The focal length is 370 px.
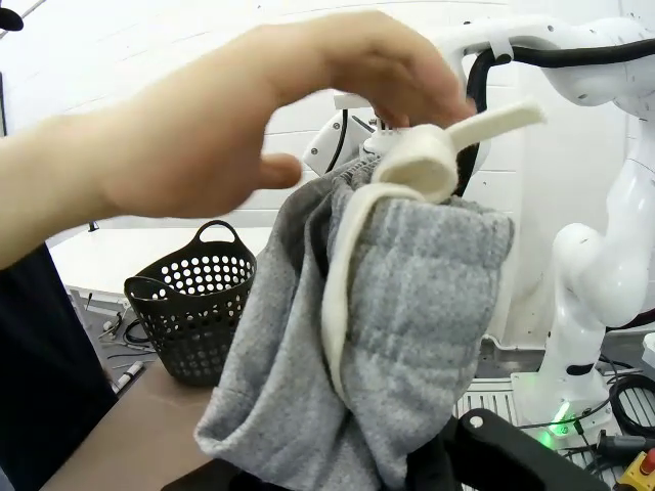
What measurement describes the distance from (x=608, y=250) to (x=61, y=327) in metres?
0.890

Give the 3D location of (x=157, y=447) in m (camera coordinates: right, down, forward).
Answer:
(-0.268, 0.312, 0.486)

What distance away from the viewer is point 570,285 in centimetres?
53.0

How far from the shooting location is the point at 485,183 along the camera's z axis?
1.580 meters

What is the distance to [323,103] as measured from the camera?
1.632 meters

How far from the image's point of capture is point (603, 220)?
1.458m

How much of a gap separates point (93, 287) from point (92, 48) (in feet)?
5.485

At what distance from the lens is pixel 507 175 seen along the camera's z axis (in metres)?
1.533

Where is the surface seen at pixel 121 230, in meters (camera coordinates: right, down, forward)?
(-0.966, -0.093, 1.563)

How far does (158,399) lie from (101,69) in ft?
6.876

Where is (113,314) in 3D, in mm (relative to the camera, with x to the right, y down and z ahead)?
(-1675, 505, 2552)

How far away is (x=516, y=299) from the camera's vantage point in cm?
175.9

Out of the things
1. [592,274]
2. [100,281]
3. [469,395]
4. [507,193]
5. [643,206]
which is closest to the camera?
[643,206]

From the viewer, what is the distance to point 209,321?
1.889 ft

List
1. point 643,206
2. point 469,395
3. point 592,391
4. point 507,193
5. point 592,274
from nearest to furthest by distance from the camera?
1. point 643,206
2. point 592,274
3. point 592,391
4. point 469,395
5. point 507,193

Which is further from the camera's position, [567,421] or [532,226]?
[532,226]

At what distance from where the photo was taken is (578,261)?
1.658 feet

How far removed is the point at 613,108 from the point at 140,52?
244.9cm

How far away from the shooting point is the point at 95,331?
2338mm

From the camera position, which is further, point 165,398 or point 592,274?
point 165,398

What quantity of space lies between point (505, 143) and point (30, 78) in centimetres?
313.8

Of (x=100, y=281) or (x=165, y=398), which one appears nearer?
(x=165, y=398)

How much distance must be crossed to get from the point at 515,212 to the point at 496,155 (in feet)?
0.930
